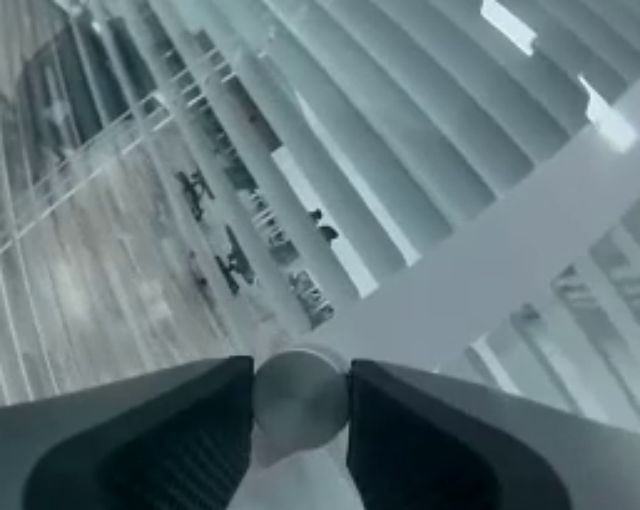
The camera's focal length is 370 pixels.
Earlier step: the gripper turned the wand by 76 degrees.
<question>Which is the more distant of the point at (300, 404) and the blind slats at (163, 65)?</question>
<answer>blind slats</answer>
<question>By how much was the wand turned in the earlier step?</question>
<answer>76 degrees</answer>
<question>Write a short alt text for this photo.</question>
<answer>A gripper's two dark fingers close around a round rod end in front of tilted window blinds.</answer>
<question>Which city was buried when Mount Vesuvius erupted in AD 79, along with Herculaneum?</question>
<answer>Pompeii was buried in that eruption.</answer>
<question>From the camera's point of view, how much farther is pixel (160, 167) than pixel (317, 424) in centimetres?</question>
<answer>8.0</answer>
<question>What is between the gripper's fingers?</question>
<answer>A round, pale rod or knob</answer>
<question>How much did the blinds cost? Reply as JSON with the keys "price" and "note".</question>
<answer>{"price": null, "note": "The photo can't show what the blinds cost."}</answer>
